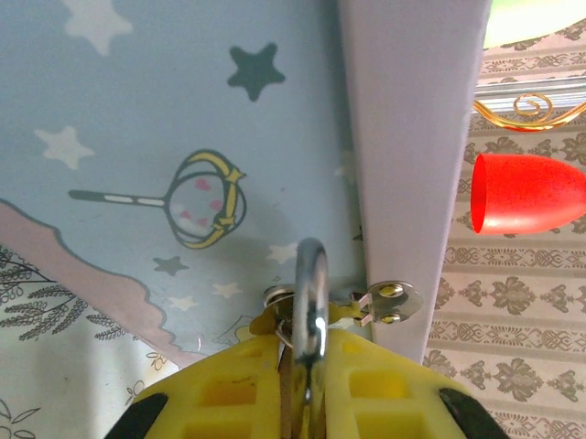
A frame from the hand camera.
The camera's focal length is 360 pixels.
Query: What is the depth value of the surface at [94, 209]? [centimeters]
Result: The depth is 6.3 centimeters.
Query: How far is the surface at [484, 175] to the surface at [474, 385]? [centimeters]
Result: Somewhere around 43.5 centimeters.
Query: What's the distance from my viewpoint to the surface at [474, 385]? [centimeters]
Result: 61.9 centimeters, roughly.
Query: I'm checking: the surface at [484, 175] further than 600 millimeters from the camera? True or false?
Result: False
